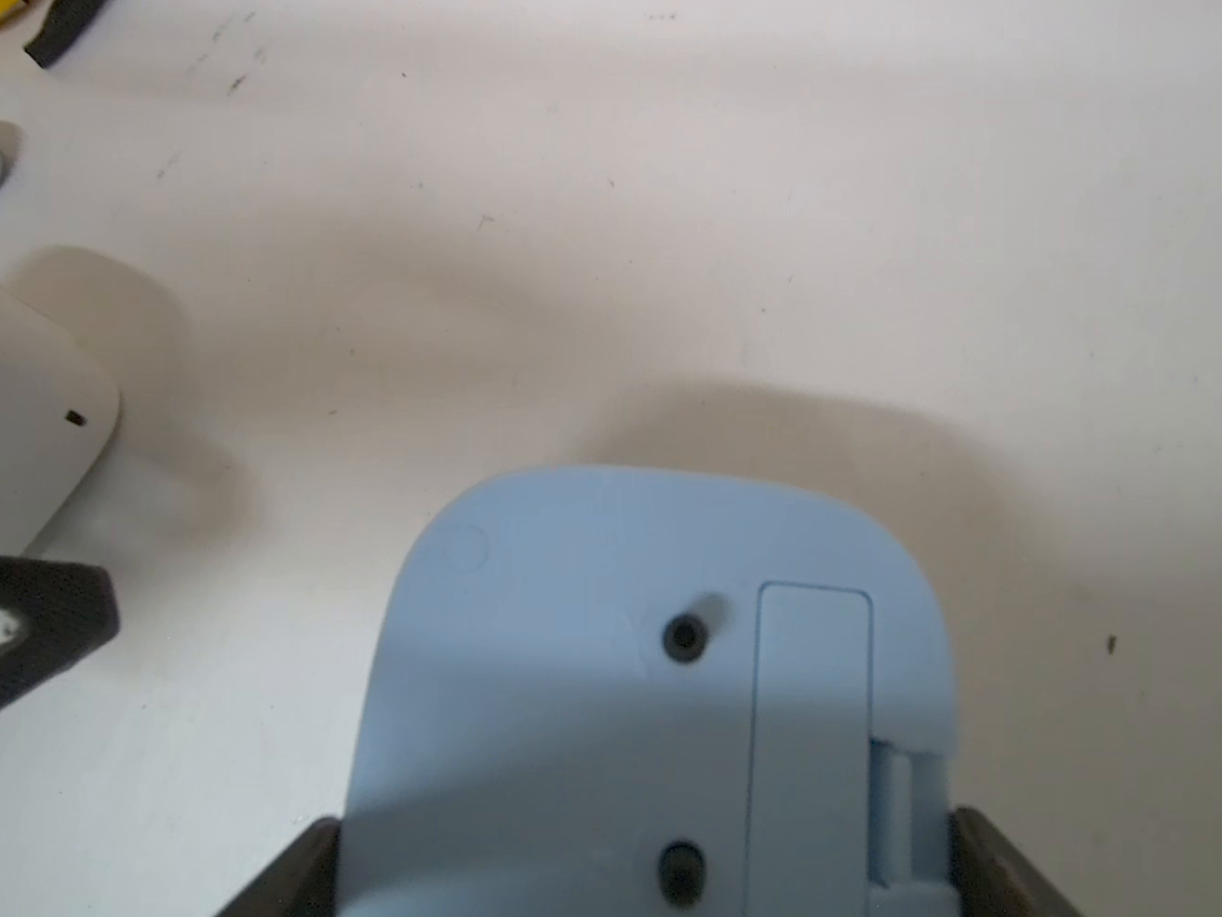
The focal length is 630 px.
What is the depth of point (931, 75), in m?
0.182
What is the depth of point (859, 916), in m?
0.077
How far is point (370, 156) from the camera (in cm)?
21.3
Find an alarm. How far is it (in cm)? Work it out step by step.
Pixel: (643, 647)
Edges: (352, 767), (948, 767)
Span in pixels = 948 − 352 = 596 px
True span ≈ 7.9 cm
Distance = focal length × true span ÷ span in pixels = 630 × 7.9 ÷ 596 = 8.4 cm
